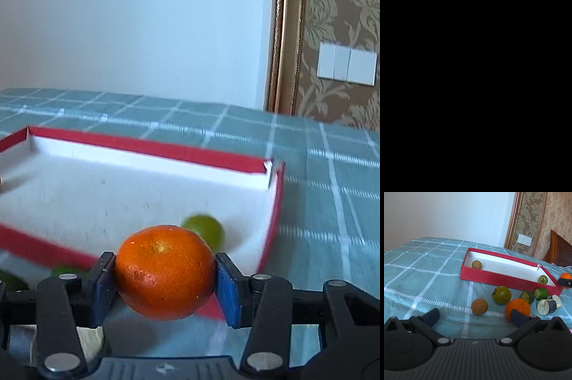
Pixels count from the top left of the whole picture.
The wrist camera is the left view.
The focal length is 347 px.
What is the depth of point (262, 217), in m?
0.312
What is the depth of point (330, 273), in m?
0.248
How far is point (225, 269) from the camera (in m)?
0.115
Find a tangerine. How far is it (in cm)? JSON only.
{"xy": [165, 271], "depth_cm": 11.8}
